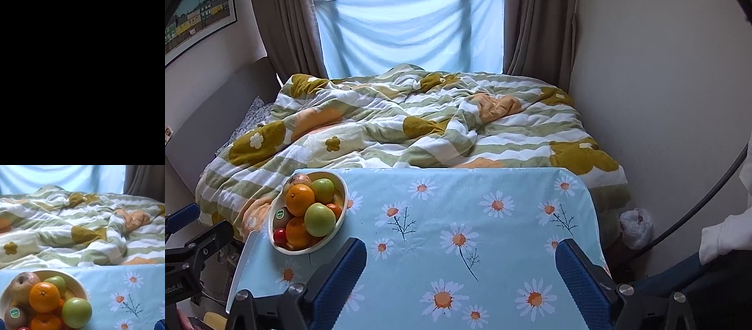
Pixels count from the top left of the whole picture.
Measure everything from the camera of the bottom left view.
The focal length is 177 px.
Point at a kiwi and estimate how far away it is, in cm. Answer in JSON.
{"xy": [15, 315], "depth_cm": 31.8}
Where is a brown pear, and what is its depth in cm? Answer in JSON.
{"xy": [22, 284], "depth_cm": 34.3}
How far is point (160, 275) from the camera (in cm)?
46.0
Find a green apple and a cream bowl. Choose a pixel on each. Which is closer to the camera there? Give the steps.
Green apple: pixel (76, 313), depth ≈ 29.5 cm
Cream bowl: pixel (77, 285), depth ≈ 39.2 cm
Compare the depths: 29.5 < 39.2
Answer: green apple
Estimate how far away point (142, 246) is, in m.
0.851
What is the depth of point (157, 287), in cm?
43.0
